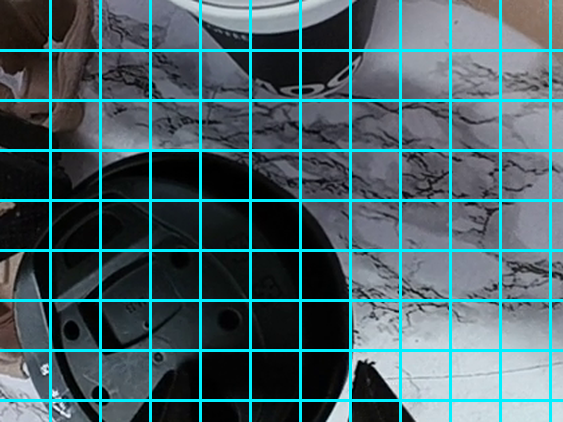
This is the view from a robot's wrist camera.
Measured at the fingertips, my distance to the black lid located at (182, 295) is 0.029 meters.
